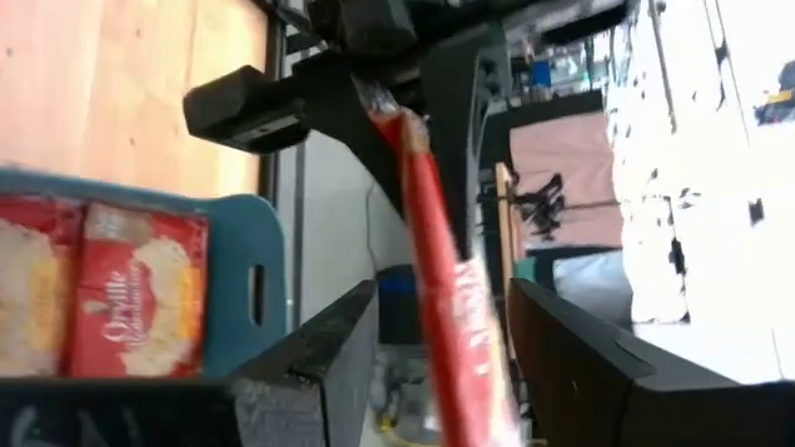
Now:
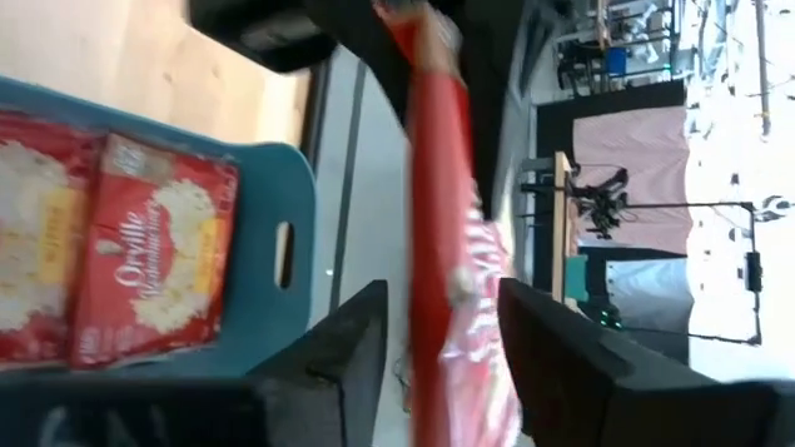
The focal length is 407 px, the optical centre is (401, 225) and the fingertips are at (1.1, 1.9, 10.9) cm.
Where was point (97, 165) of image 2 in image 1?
[80, 233]
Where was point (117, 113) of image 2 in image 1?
[97, 184]
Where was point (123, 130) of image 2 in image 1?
[103, 199]
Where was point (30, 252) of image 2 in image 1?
[21, 321]
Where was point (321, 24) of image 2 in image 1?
[306, 122]
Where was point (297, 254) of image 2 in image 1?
[268, 292]
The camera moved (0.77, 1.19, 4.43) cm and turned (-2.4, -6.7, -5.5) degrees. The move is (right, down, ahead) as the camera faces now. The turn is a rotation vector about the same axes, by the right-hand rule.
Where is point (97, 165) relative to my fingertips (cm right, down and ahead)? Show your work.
Match in image 1: (80, 233)
Lens distortion: small
Corrected for the turn = (80, 233) rotated by (2.4, 6.7, 5.5) degrees = (152, 190)
Shift in x = 152 - 97 = 55 px
Pixels from centre = 152 - 401 = -249 px
Depth = (focal length × move right - pixels from centre × move ahead) / shift = (407 × 0.77 - (-249) × 4.43) / 55 = (313.39 - (-1103.07)) / 55 = 1416.46 / 55 = 25.8 cm
Right of the camera ≈ -19.6 cm
Down from the camera ≈ -3.8 cm
Offset = (right, down, depth) - fingertips = (-19.6, -3.8, 25.8) - (1.1, 1.9, 10.9) = (-20.7, -5.7, 14.9) cm
Is that point where the fingertips would close? no
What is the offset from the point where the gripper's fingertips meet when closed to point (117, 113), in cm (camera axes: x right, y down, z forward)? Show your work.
Match in image 1: (97, 184)
Lens distortion: small
Corrected for the turn = (97, 184) rotated by (2.4, 6.7, 5.5) degrees = (169, 146)
Shift in x = 169 - 117 = 52 px
Pixels from centre = 169 - 401 = -232 px
Depth = (focal length × move right - pixels from centre × move ahead) / shift = (407 × 0.77 - (-232) × 4.43) / 52 = (313.39 - (-1027.76)) / 52 = 1341.15 / 52 = 25.8 cm
Right of the camera ≈ -18.2 cm
Down from the camera ≈ -7.2 cm
Offset = (right, down, depth) - fingertips = (-18.2, -7.2, 25.8) - (1.1, 1.9, 10.9) = (-19.3, -9.1, 14.9) cm
Is that point where the fingertips would close? no
